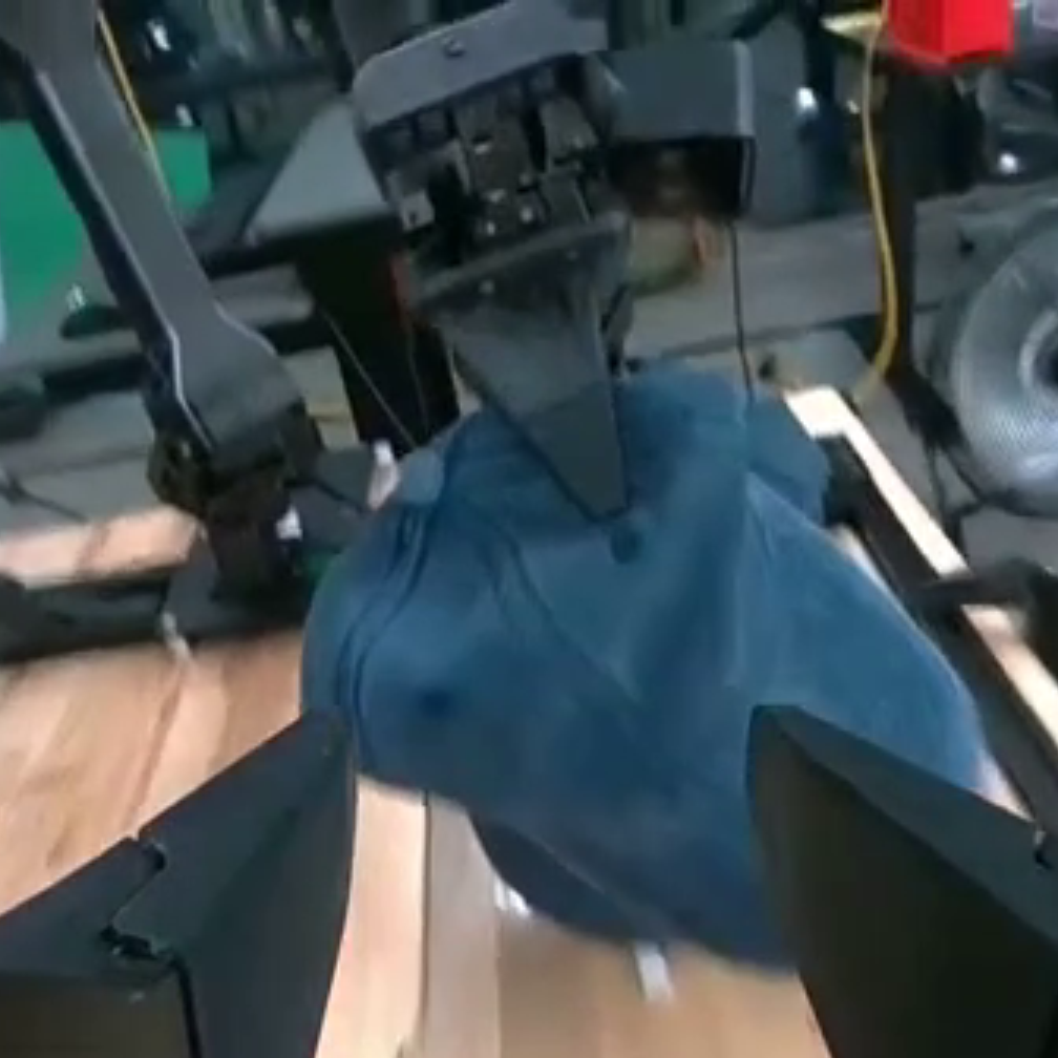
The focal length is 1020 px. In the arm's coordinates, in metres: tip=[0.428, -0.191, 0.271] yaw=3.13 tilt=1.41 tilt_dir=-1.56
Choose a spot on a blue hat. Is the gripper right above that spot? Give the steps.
Blue hat: pixel (549, 647)
Where the gripper would land: below the image
Offset right in the image: about -0.005 m
Offset up in the image: about 0.153 m
Image right, in the arm's axes = (cos(yaw), sin(yaw)) = (cos(3.13), sin(3.13)) = (-1.000, 0.012)
Image up, in the arm's axes = (-sin(yaw), cos(yaw)) = (-0.012, -1.000)
Move = offset right * image right + offset up * image up = -0.005 * (-1.000, 0.012) + 0.153 * (-0.012, -1.000) = (0.003, -0.153) m
Target = tip + move = (0.428, -0.191) + (0.003, -0.153) = (0.431, -0.344) m
Length of the move = sqrt(0.003^2 + (-0.153)^2) = 0.153 m
Lined up (within 0.02 m)? 0.153 >= 0.02, so no
